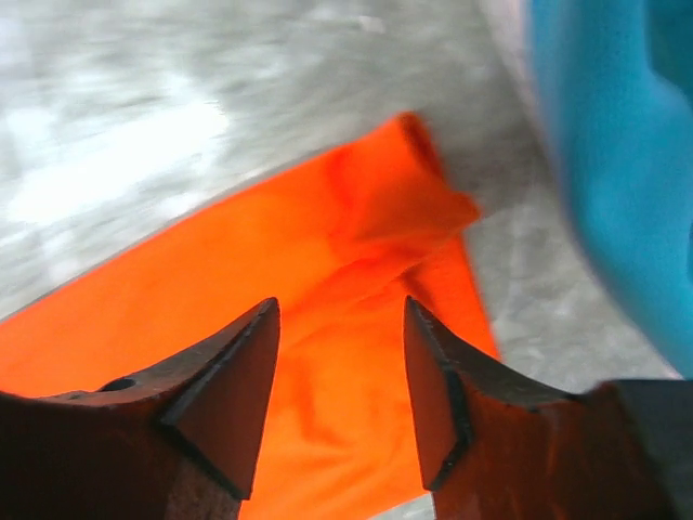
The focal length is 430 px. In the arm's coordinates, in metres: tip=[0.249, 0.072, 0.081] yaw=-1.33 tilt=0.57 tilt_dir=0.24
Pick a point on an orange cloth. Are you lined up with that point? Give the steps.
Orange cloth: pixel (352, 232)
Spot straight below the gripper: (346, 257)
Gap right in the picture ≈ 0.003 m
Gap up in the picture ≈ 0.013 m
Picture right, in the arm's axes = (cos(yaw), sin(yaw)) = (cos(-1.33), sin(-1.33)) = (0.238, -0.971)
Picture up, in the arm's axes = (-sin(yaw), cos(yaw)) = (0.971, 0.238)
Move = gap right · picture right + gap up · picture up = 0.003 · (0.238, -0.971) + 0.013 · (0.971, 0.238) = (0.013, 0.000) m
Target = tip + move = (0.249, 0.072) + (0.013, 0.000) = (0.262, 0.072) m
Distance to move = √(0.013² + 0.000²) = 0.013 m
Lined up (within 0.02 m)? 0.013 < 0.02, so yes
